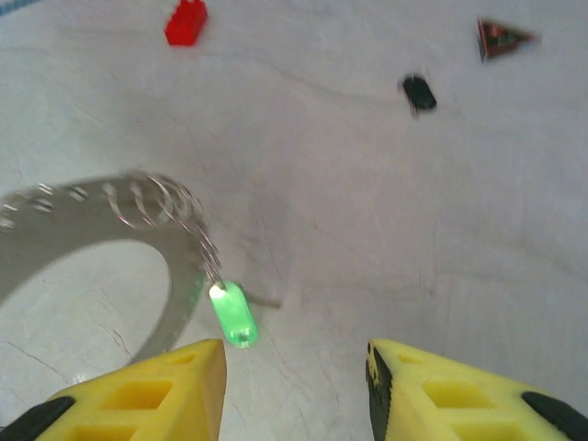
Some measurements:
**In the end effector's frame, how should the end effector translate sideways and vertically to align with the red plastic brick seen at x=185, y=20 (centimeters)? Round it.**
Aligning the claw with the red plastic brick seen at x=185, y=20 in the tool frame takes 12 centimeters left and 10 centimeters up.

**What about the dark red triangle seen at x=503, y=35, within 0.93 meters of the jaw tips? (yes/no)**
yes

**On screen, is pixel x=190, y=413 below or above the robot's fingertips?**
In the image, pixel x=190, y=413 is below the robot's fingertips.

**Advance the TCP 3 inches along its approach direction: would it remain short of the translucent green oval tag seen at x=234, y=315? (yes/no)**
yes

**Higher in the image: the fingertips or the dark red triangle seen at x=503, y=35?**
The dark red triangle seen at x=503, y=35 is higher in the image.

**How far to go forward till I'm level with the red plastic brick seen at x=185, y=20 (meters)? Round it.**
The red plastic brick seen at x=185, y=20: 0.40 meters.

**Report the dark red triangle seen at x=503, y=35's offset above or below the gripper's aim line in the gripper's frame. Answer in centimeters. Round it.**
The gripper's vertical error to the dark red triangle seen at x=503, y=35, expressed in its own frame, is 8 centimeters up.

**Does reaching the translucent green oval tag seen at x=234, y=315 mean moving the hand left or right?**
Looks like left.

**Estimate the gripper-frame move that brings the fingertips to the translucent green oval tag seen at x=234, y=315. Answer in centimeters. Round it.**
It's 4 centimeters left, 8 centimeters down and 11 centimeters forward in the gripper's frame.

